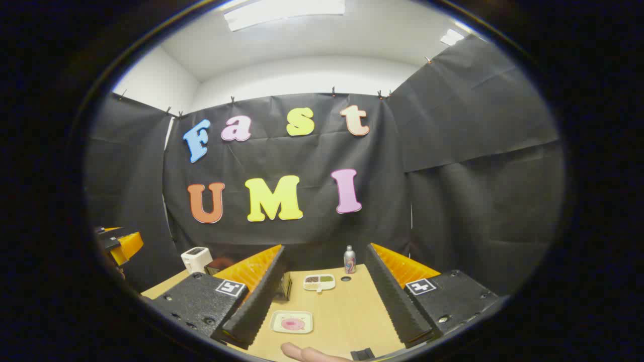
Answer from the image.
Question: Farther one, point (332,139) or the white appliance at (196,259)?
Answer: The more distant is point (332,139).

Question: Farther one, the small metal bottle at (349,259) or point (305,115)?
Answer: The more distant is point (305,115).

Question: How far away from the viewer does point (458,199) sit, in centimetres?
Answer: Looks like 71.7cm.

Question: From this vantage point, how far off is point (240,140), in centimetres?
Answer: The depth is 102.9cm.

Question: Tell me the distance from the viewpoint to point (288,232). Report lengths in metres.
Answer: I'd estimate 0.975m.

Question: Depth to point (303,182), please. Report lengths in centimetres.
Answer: 107.0cm or so.

